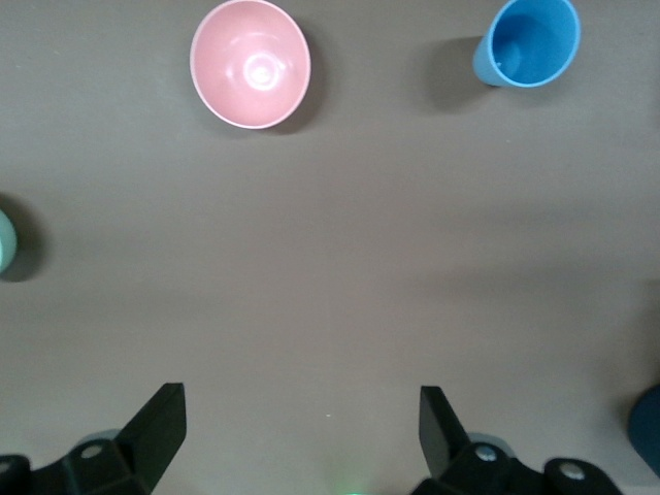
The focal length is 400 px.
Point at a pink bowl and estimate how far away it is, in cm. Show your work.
Pixel: (251, 62)
Opposite edges: (191, 64), (310, 64)
Size in the image = 310 − 191 = 119 px
Physical size ≈ 13.6 cm
Depth = focal length × physical size ÷ size in the image = 400 × 13.6 ÷ 119 = 45.7 cm
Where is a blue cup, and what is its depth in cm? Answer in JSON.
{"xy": [528, 46], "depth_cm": 44.6}
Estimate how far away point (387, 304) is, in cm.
56.8
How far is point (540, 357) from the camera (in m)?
0.575
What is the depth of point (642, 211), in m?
0.509
